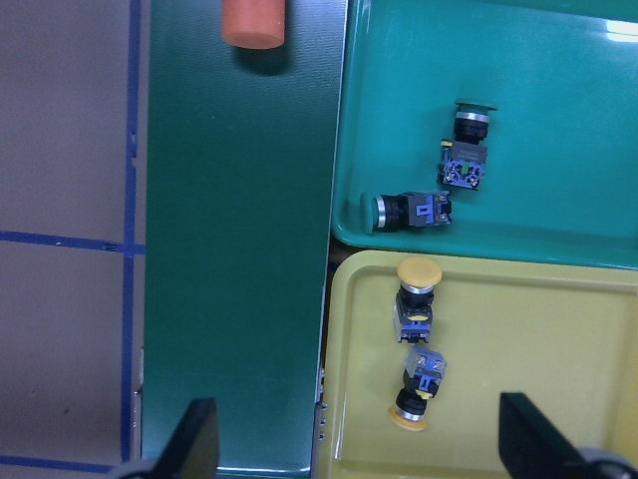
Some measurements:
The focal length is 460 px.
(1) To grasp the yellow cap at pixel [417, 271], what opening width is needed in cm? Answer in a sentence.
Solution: The true width of the yellow cap at pixel [417, 271] is 3.7 centimetres.
